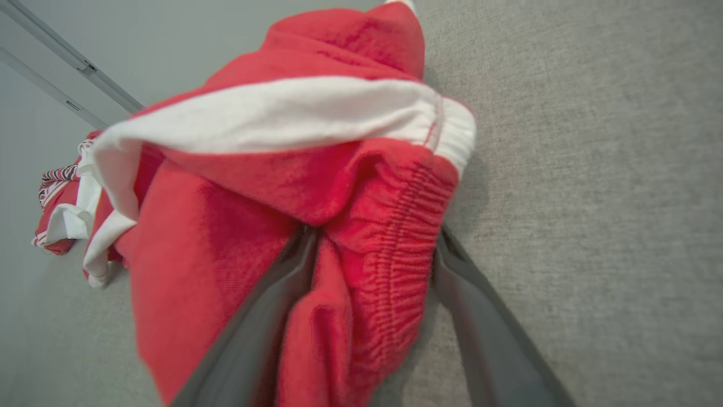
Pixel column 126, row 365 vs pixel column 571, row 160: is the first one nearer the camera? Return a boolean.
false
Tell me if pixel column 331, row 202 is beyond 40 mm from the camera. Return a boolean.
true
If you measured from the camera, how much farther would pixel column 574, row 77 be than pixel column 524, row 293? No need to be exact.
31 mm
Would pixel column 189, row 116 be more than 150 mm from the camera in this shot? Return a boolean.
false
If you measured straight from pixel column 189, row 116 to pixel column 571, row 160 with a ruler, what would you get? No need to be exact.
126 mm
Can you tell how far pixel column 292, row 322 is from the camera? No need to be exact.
71 mm
